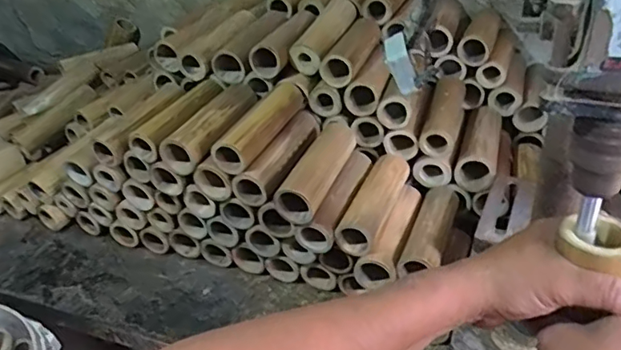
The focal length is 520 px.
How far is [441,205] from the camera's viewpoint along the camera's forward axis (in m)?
0.742

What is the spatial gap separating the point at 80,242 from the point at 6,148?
293mm

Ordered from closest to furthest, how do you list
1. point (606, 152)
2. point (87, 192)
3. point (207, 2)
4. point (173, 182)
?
point (606, 152)
point (173, 182)
point (87, 192)
point (207, 2)

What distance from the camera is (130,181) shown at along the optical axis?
796 mm

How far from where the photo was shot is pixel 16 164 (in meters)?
1.043

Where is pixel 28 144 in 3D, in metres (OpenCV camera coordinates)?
(-0.570, -0.062, 1.059)

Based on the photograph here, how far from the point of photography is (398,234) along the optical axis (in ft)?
2.336

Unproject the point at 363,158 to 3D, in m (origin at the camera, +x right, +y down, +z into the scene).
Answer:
(0.082, -0.025, 0.805)

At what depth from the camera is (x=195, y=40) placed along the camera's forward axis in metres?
0.855

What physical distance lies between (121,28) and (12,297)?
2.357 feet

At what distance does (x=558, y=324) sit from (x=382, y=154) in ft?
1.518

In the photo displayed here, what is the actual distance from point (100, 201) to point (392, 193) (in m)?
0.481

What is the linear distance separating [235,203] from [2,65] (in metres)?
1.092

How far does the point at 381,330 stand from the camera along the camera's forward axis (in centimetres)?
37.0

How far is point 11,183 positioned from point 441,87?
0.807 meters

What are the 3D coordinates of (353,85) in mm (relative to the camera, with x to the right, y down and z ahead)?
(65, -133, 777)

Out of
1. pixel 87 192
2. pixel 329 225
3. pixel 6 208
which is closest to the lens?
pixel 329 225

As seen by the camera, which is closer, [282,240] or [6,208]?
[282,240]

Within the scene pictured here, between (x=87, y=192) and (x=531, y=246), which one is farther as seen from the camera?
(x=87, y=192)

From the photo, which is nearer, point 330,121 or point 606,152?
point 606,152

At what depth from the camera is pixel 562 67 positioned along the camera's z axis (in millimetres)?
305

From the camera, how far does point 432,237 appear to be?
69.5 centimetres

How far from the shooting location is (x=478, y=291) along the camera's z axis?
1.244 ft
